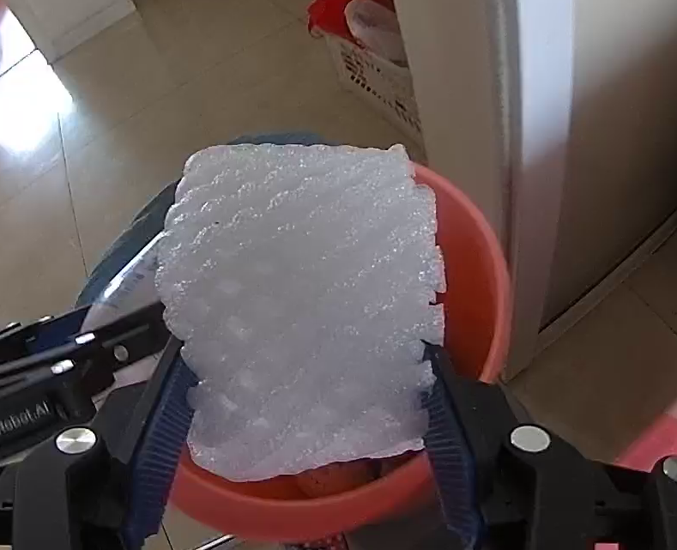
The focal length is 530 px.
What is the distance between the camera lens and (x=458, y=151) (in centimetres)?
48.8

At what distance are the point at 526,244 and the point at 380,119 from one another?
718 millimetres

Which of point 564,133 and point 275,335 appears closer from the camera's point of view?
point 275,335

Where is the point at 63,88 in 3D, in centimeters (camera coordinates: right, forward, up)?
(-99.3, 162.0, 65.0)

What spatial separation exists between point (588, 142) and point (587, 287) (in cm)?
31.6

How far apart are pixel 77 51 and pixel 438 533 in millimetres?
2086

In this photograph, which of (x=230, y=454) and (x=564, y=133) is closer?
(x=230, y=454)

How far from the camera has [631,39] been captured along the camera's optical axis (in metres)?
0.371

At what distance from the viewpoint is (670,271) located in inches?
27.62

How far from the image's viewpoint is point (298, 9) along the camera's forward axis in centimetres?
145.8

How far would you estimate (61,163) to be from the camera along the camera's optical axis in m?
1.342

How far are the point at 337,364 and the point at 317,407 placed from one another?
1.0cm

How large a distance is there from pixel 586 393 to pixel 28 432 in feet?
2.269

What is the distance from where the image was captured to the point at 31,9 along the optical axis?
1633 mm

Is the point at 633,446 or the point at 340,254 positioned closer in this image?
the point at 340,254

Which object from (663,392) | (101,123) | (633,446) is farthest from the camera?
(101,123)

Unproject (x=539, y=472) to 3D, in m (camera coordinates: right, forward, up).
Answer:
(0.031, 0.073, -0.031)

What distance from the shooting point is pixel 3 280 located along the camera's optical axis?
1139mm

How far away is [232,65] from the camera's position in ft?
4.491

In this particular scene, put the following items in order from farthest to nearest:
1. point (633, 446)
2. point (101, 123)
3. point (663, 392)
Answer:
point (101, 123) > point (663, 392) > point (633, 446)

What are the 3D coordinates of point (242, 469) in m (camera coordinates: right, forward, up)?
(-0.021, 0.114, -0.045)

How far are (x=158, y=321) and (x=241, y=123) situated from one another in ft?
3.646

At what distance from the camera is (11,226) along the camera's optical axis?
1.245 m
